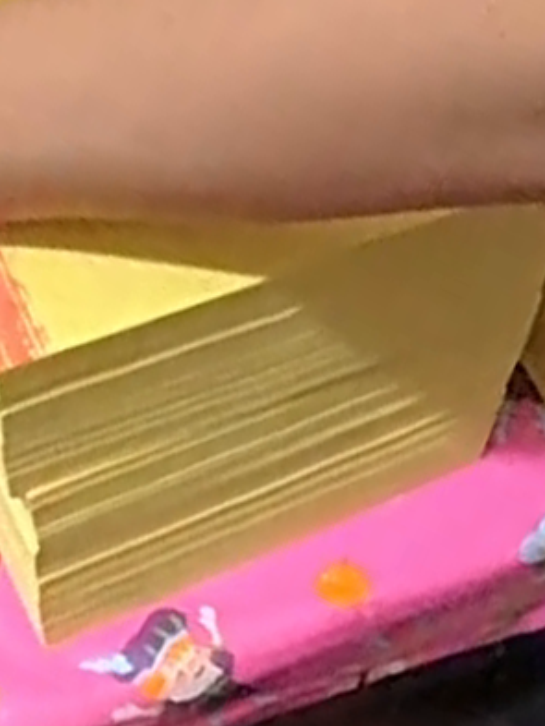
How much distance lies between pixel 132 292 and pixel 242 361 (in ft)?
0.14

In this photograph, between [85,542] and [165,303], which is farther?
[85,542]

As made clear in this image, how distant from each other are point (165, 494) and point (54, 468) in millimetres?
45

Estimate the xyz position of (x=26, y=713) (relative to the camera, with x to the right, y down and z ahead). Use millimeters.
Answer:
(-77, 110, 426)

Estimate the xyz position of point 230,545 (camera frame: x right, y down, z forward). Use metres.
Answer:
(-0.014, 0.058, 0.439)

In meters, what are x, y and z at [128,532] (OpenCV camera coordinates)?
(-0.042, 0.049, 0.399)

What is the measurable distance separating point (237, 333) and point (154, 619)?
133 mm

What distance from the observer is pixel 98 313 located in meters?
0.32

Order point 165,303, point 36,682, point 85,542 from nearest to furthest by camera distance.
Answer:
point 165,303, point 85,542, point 36,682

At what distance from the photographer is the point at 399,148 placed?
10.62 inches

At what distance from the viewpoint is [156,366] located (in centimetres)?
34.4

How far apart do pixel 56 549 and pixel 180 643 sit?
7.1 centimetres

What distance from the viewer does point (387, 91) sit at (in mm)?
259

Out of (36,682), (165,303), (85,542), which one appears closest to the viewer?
(165,303)

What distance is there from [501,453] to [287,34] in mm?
256

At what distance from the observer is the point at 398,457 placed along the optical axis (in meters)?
0.44

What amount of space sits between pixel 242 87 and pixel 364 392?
0.488ft

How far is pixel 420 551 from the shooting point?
0.46m

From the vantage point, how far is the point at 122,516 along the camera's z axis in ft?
1.28

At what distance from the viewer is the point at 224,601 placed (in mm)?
446

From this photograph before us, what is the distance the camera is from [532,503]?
47.6 cm
